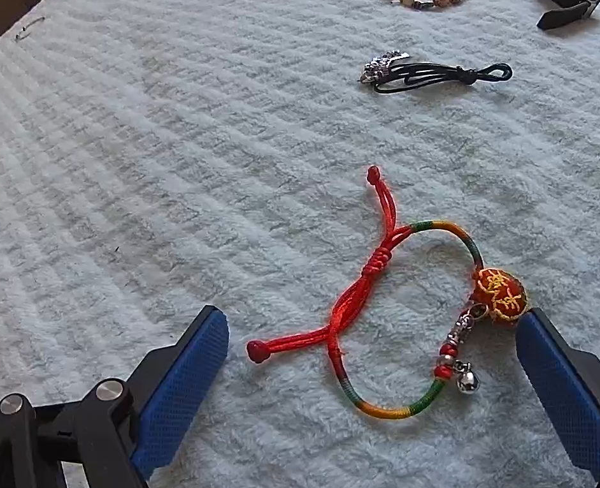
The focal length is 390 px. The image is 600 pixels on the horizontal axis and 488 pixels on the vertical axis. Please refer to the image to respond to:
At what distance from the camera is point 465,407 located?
0.335 feet

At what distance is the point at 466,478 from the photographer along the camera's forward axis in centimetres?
9.0

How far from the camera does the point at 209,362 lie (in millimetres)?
110

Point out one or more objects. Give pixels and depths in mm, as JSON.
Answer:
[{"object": "pale blue quilted bedspread", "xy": [182, 173], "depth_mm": 173}, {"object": "red embroidered charm", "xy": [501, 295], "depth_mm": 109}]

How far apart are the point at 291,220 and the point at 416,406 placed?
0.081m

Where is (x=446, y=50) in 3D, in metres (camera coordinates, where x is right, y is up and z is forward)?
(0.087, 0.118, 0.205)

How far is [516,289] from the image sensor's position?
4.35 inches

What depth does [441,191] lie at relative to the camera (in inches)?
5.77

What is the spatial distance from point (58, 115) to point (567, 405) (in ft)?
1.001

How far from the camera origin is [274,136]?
0.584 ft

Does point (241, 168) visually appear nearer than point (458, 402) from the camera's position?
No

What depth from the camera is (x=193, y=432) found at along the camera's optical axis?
0.110 meters

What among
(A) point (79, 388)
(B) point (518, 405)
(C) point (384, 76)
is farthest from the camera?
(C) point (384, 76)

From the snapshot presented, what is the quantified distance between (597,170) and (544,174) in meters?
0.031

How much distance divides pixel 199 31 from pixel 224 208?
178mm

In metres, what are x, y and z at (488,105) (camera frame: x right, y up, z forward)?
(0.093, 0.069, 0.171)

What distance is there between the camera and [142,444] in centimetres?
7.1

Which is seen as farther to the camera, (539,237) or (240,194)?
(240,194)
